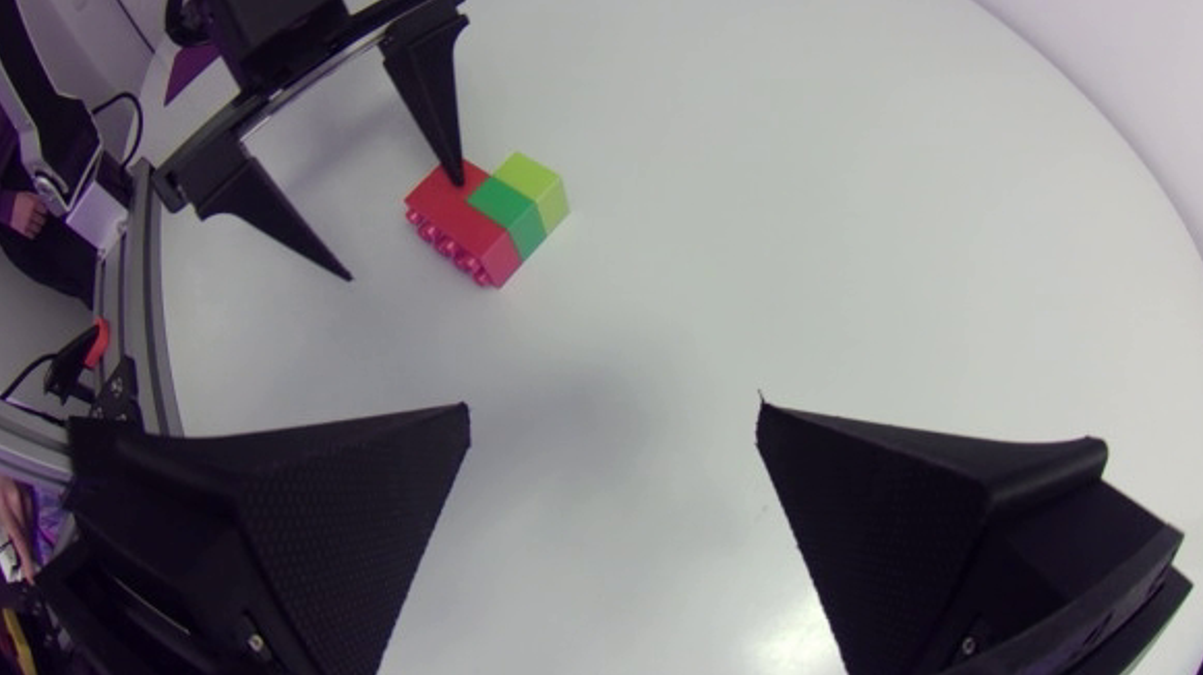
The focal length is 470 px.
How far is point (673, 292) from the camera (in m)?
0.227
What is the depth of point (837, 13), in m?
0.327
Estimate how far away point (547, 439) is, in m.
0.201
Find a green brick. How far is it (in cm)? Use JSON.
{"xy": [502, 203], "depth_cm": 21.8}
